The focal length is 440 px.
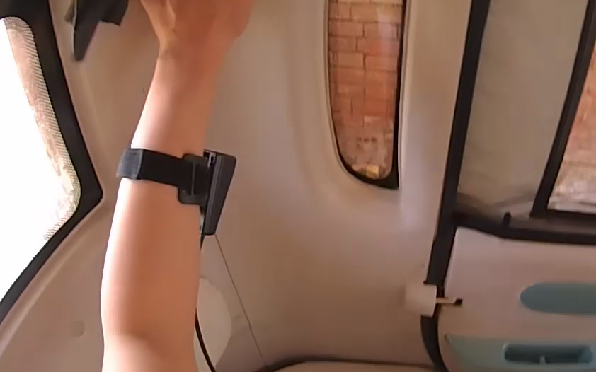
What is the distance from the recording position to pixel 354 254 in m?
0.555

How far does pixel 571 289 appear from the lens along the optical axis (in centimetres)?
49.2

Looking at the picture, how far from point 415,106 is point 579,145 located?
4.239 ft

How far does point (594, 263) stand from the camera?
0.468 m

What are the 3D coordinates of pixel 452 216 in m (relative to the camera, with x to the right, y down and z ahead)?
(0.183, 0.037, 0.498)

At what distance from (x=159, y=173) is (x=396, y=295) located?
16.31 inches

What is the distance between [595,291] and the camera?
48.3cm

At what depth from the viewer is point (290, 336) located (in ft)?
2.271

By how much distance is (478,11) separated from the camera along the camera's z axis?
325 millimetres

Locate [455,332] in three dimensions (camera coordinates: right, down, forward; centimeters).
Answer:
(23.0, 22.4, 60.6)

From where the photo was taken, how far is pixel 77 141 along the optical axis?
40.7 centimetres

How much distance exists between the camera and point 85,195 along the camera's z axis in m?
0.428

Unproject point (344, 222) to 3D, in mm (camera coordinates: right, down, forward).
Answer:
(56, 43, 520)

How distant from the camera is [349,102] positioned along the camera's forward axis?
1.486 m
